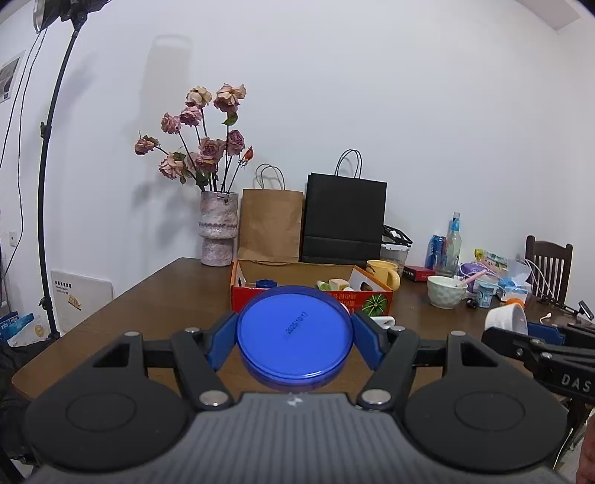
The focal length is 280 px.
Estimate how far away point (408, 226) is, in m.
0.988
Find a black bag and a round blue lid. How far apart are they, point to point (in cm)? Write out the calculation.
Black bag: at (344, 212), depth ≈ 86.1 cm
Round blue lid: at (294, 331), depth ≈ 14.0 cm
Offset in the image plane ≈ 21.7 cm
Depth offset = 86.1 - 14.0 = 72.1 cm
Distance = √(offset in the image plane² + depth offset²) = √(21.7² + 72.1²) = 75.3 cm
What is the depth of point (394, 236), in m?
0.897
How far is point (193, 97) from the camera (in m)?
0.673
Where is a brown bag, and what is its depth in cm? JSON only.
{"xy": [269, 214], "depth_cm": 90.5}
